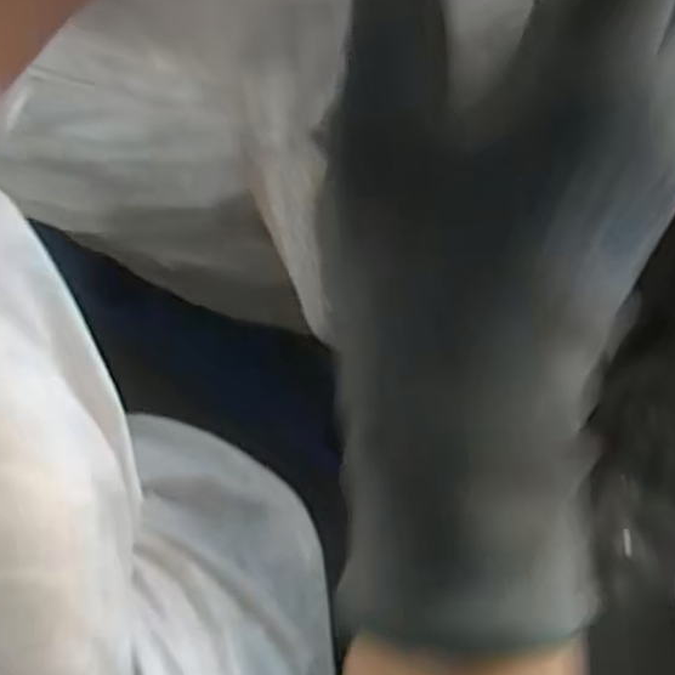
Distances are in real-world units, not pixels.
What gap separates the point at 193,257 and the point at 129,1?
451 millimetres

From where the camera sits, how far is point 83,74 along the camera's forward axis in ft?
1.57

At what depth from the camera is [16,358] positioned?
0.869 ft

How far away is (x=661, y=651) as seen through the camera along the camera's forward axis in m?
0.36

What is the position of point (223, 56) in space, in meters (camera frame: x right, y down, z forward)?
(-0.061, -0.155, 0.421)

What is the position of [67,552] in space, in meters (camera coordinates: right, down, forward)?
(-0.077, 0.062, 0.230)

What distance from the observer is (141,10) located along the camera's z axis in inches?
15.87

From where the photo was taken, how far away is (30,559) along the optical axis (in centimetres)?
21.8

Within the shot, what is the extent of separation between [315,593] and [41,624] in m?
0.26

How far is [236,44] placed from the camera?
0.41m

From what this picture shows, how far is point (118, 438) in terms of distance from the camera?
29.5 cm

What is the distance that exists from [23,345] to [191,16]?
215 mm

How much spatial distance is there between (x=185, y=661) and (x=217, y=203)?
1.300ft

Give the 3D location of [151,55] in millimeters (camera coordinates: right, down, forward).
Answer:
(-104, -160, 436)

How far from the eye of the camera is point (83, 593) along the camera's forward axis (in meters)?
0.23

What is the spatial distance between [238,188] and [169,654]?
38.4 centimetres

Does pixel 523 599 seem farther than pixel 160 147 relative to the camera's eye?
No

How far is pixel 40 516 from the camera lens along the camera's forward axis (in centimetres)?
22.8

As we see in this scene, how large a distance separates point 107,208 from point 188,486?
1.161 feet
